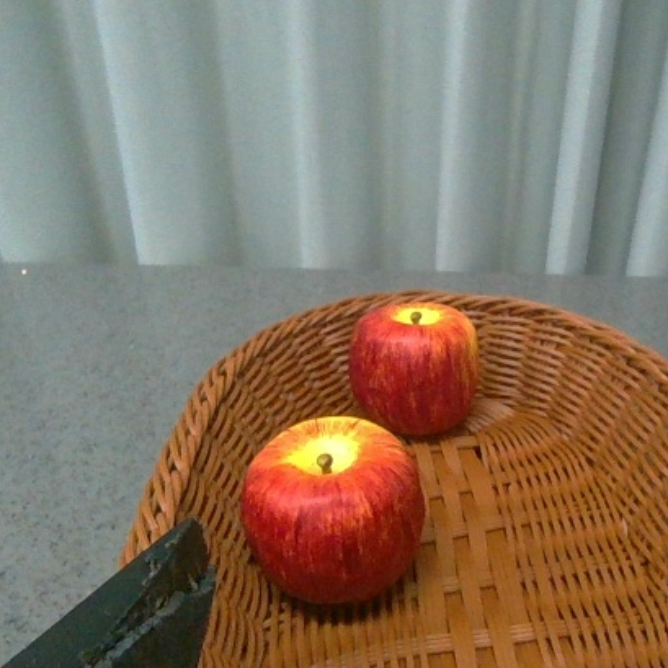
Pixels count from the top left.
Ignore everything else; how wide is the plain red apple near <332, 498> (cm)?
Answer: 6.9 centimetres
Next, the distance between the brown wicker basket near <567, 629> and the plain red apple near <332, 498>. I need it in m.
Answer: 0.107 metres
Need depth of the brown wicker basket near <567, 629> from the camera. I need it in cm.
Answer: 25.5 centimetres
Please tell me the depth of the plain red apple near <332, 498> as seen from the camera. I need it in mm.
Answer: 234 millimetres
